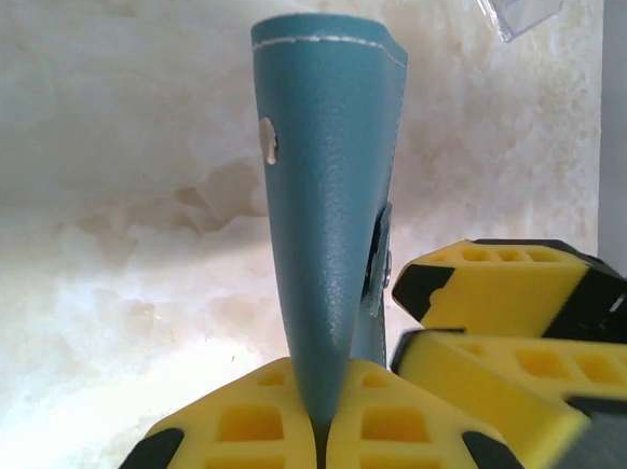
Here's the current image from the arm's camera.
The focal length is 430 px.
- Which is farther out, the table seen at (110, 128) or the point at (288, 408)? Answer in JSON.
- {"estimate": "table seen at (110, 128)"}
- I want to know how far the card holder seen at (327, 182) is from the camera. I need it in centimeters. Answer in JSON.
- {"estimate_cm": 6.2}
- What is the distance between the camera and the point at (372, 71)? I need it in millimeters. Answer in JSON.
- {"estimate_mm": 63}
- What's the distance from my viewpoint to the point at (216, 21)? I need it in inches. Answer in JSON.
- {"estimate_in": 6.8}
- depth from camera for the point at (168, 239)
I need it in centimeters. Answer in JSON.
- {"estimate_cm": 16.6}
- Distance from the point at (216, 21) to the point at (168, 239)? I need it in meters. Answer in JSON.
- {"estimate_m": 0.091}
